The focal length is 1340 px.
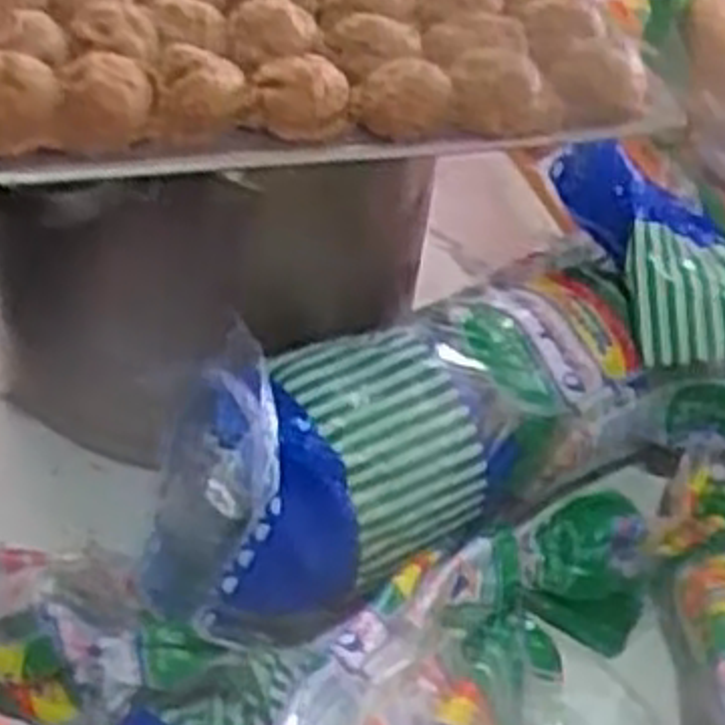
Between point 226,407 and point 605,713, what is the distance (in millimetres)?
271

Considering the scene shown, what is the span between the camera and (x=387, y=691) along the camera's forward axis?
2.066 feet

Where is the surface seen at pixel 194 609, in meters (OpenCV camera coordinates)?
(-0.086, 0.126, 0.684)

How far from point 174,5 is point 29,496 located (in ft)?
1.087

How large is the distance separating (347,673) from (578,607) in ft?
0.635

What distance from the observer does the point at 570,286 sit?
2.681 feet

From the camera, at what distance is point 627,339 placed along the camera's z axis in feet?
2.601

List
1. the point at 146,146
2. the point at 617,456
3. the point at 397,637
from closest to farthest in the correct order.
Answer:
the point at 146,146
the point at 397,637
the point at 617,456

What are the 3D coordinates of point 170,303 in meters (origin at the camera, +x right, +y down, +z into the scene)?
(-0.100, -0.031, 0.711)

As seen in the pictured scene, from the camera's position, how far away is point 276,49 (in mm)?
629

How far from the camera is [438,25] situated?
66.0cm

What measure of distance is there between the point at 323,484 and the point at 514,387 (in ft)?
0.446

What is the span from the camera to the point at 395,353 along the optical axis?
2.407 feet

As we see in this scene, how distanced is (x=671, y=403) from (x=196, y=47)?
360 mm

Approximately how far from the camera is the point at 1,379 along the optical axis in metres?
0.921

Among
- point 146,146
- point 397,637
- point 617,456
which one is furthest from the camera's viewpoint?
point 617,456

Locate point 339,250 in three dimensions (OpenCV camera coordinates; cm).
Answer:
(-1.4, -6.7, 81.5)

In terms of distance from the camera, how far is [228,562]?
0.677 meters

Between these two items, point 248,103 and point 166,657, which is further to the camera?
point 166,657

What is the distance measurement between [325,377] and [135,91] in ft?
0.637

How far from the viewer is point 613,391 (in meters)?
0.788

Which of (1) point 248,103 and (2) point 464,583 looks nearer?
(1) point 248,103

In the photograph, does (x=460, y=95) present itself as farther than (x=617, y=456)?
No
